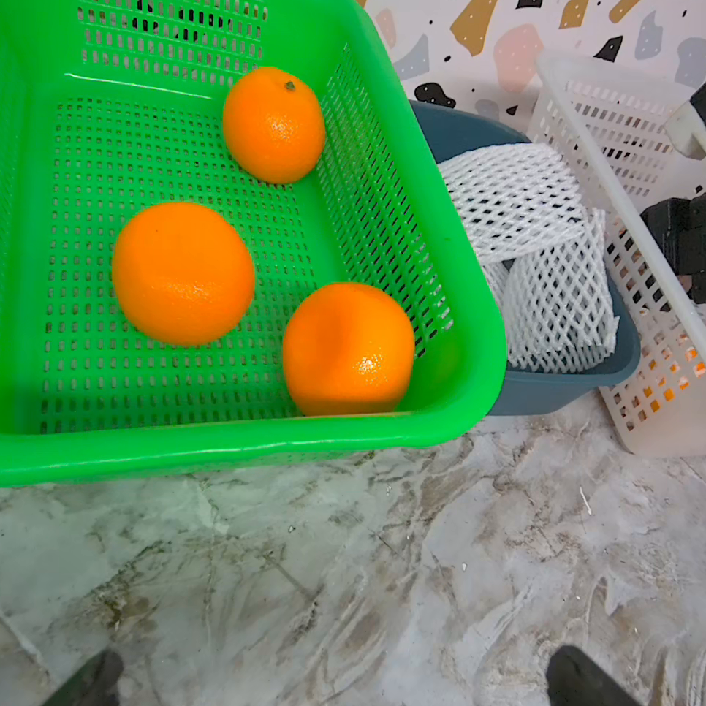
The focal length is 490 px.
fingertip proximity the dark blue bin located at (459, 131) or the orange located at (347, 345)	The orange.
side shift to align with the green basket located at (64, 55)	188 mm to the left.
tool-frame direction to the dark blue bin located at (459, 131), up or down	Up.
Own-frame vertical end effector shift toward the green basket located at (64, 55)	Up.
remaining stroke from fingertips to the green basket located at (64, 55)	349 mm.
